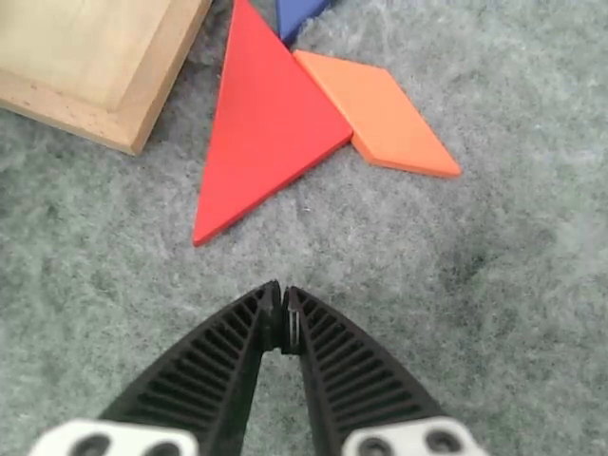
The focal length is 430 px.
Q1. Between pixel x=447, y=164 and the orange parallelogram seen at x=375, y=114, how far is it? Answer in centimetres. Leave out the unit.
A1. 3.3

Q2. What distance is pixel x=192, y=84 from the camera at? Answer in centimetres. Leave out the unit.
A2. 15.8

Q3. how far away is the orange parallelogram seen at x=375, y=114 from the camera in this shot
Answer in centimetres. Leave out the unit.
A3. 15.8

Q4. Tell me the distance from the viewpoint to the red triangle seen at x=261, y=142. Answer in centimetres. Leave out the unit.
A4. 14.6

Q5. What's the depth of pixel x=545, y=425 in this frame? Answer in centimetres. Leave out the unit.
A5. 15.3

